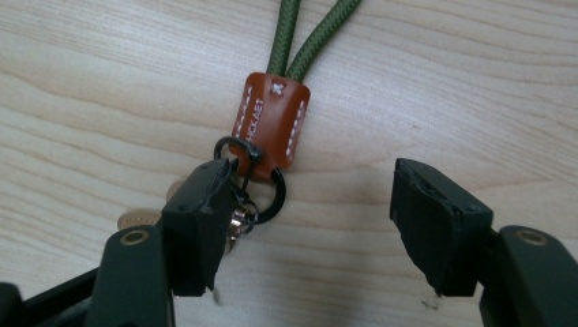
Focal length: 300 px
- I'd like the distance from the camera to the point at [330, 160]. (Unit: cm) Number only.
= 12.0
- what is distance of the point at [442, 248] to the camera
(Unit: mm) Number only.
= 71
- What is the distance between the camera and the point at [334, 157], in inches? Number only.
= 4.7
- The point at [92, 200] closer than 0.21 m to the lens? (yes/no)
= yes
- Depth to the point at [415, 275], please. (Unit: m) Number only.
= 0.121
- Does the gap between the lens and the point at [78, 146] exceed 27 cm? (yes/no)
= no
